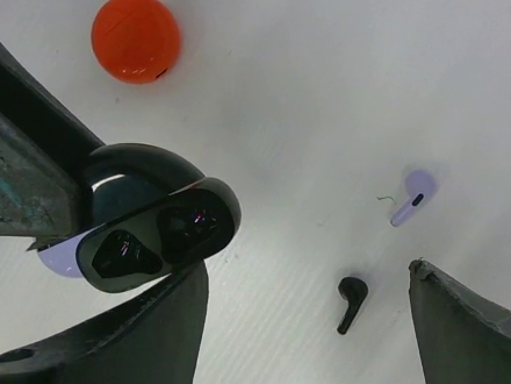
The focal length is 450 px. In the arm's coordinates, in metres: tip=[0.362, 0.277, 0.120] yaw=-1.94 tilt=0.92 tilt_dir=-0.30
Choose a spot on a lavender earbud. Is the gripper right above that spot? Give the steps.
Lavender earbud: pixel (415, 197)
Spot straight below the gripper: (325, 252)
Offset right in the image: about 0.048 m
Offset up in the image: about 0.030 m
Image right, in the arm's axes = (cos(yaw), sin(yaw)) = (cos(-1.94), sin(-1.94)) = (-0.361, -0.933)
Image up, in the arm's axes = (-sin(yaw), cos(yaw)) = (0.933, -0.361)
Move = offset right * image right + offset up * image up = 0.048 * (-0.361, -0.933) + 0.030 * (0.933, -0.361) = (0.011, -0.056) m
Goal = tip + move = (0.362, 0.277) + (0.011, -0.056) = (0.373, 0.221) m
Length of the move = sqrt(0.011^2 + (-0.056)^2) = 0.057 m
Lined up (within 0.02 m)? 0.057 >= 0.02, so no
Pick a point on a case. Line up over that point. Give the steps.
Case: pixel (151, 228)
Spot straight below the gripper: (325, 252)
Offset right in the image: about -0.035 m
Offset up in the image: about 0.013 m
Image right, in the arm's axes = (cos(yaw), sin(yaw)) = (cos(-1.94), sin(-1.94)) = (-0.361, -0.933)
Image up, in the arm's axes = (-sin(yaw), cos(yaw)) = (0.933, -0.361)
Move = offset right * image right + offset up * image up = -0.035 * (-0.361, -0.933) + 0.013 * (0.933, -0.361) = (0.025, 0.028) m
Goal = tip + move = (0.362, 0.277) + (0.025, 0.028) = (0.387, 0.305) m
Length of the move = sqrt(0.025^2 + 0.028^2) = 0.038 m
Lined up already (within 0.02 m)? 0.038 >= 0.02, so no
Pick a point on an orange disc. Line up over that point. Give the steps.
Orange disc: pixel (135, 37)
Spot straight below the gripper: (325, 252)
Offset right in the image: about -0.101 m
Offset up in the image: about 0.117 m
Image right, in the arm's axes = (cos(yaw), sin(yaw)) = (cos(-1.94), sin(-1.94)) = (-0.361, -0.933)
Image up, in the arm's axes = (-sin(yaw), cos(yaw)) = (0.933, -0.361)
Move = offset right * image right + offset up * image up = -0.101 * (-0.361, -0.933) + 0.117 * (0.933, -0.361) = (0.146, 0.052) m
Goal = tip + move = (0.362, 0.277) + (0.146, 0.052) = (0.508, 0.329) m
Length of the move = sqrt(0.146^2 + 0.052^2) = 0.155 m
Lined up already (within 0.02 m)? 0.155 >= 0.02, so no
